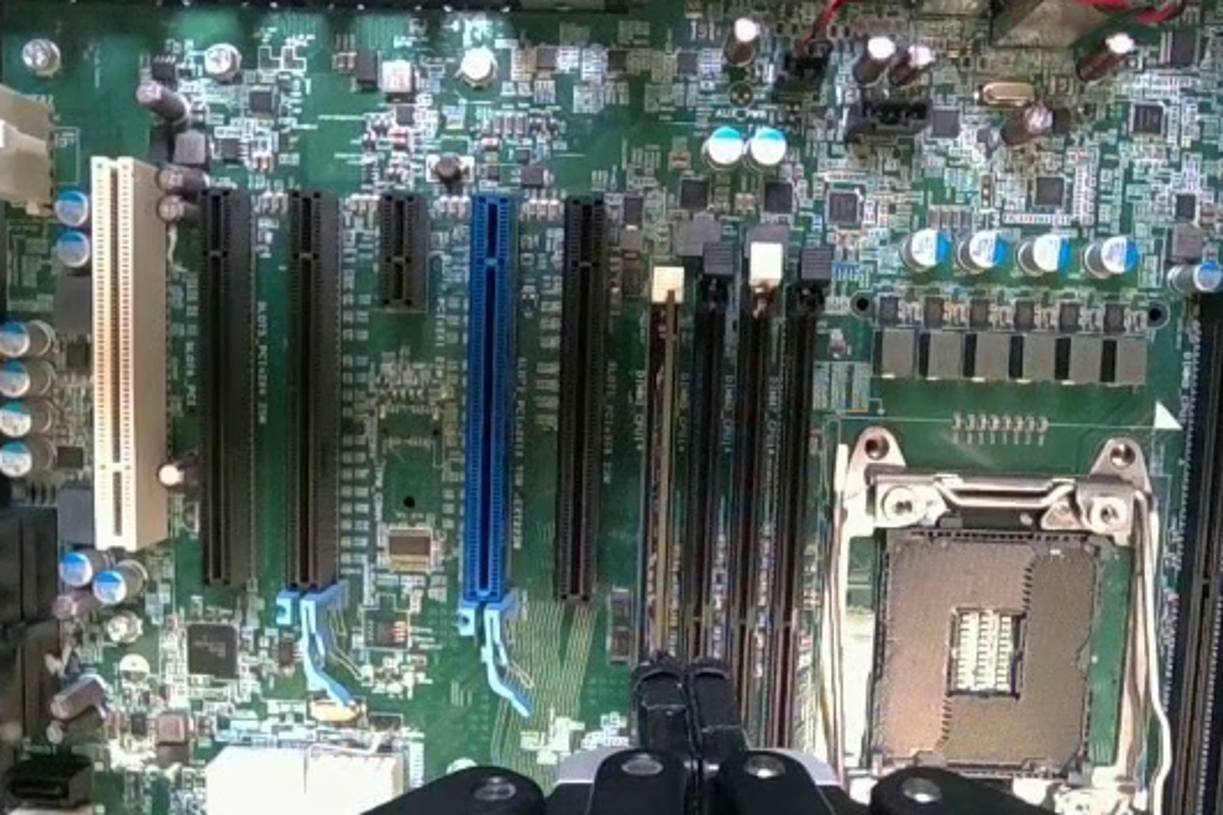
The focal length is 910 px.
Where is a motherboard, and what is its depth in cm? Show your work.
Location: (505, 358)
Edge pixels: (3, 466), (1197, 371)
Span in pixels = √((1197 - 3)² + (466 - 371)²) = 1198 px
True span ≈ 27.2 cm
Distance = focal length × true span / span in pixels = 910 × 27.2 / 1198 = 20.7 cm
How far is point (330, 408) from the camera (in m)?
0.207
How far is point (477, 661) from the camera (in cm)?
21.4
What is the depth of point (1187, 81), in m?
0.200
